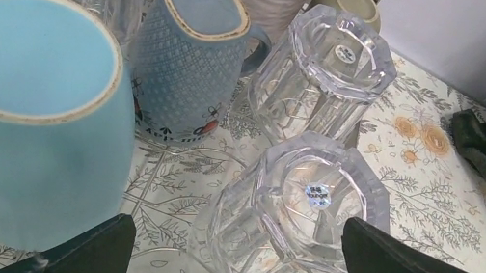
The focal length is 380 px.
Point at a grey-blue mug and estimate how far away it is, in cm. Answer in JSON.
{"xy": [197, 30], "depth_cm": 17.8}
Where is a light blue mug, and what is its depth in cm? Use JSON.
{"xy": [34, 111], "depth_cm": 11.5}
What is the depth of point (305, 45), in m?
0.199
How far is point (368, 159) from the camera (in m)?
0.375
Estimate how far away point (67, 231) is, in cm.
17.7
